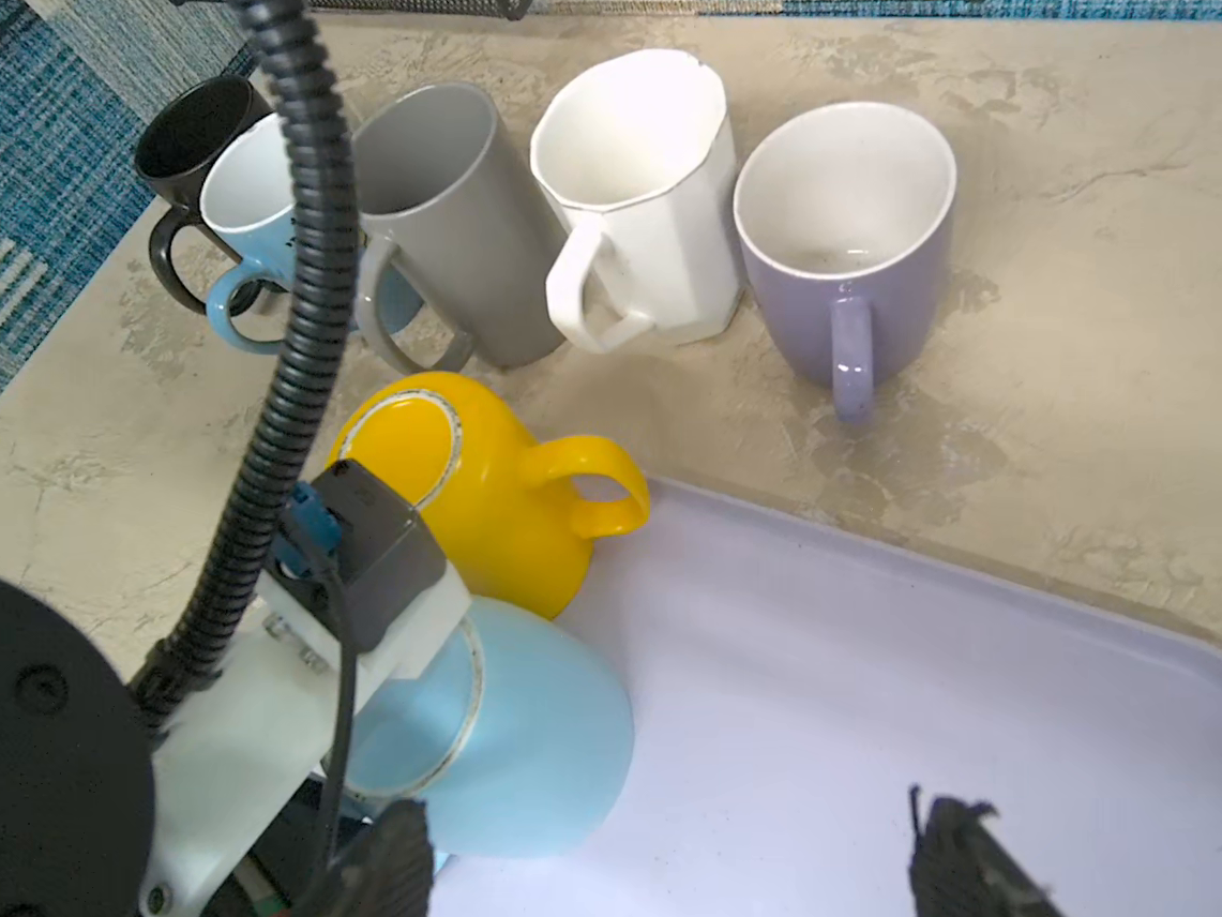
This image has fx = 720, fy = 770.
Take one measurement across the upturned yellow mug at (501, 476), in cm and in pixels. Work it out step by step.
True size ≈ 10.9 cm
Edge pixels: (400, 380), (590, 560)
Size in the image = √((590 − 400)² + (560 − 380)²) = 262 px
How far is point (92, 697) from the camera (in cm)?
10.4
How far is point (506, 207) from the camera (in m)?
0.33
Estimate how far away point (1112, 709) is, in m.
0.26
